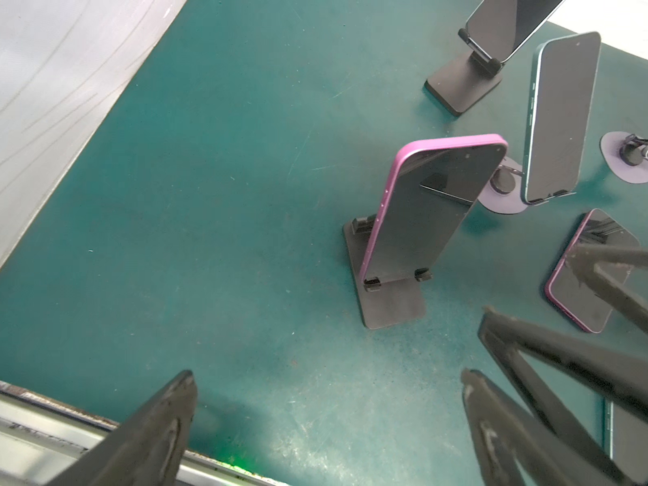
How far back from the lens is point (x=488, y=118)? Roughly is fine. Around 390 mm.
What depth does the camera see point (x=477, y=382) at? Roughly is fine. It's about 89 mm away.
Tell me the distance between the camera and point (x=339, y=190). Roughly is fine. It's about 332 mm away.
How far back from the lens is point (x=319, y=234)? Roughly is fine. About 314 mm.
Let me check the distance from point (x=339, y=190) to point (x=292, y=362). Roughly is fine. About 187 mm apart.
